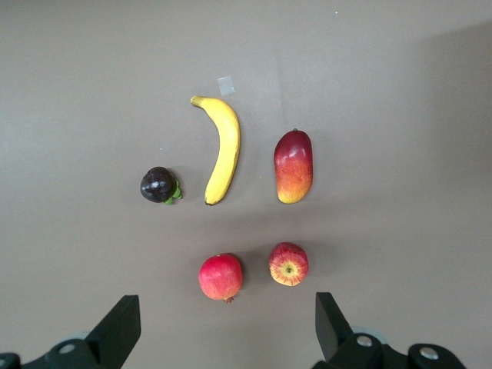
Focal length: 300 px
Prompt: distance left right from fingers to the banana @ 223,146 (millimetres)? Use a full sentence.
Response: Centering the tool tip on the banana @ 223,146 calls for a sideways translation of 32 millimetres to the left.

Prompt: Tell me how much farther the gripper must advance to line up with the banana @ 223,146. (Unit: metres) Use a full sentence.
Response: The forward distance from the fingertips along the approach axis to the banana @ 223,146 is 0.347 metres.

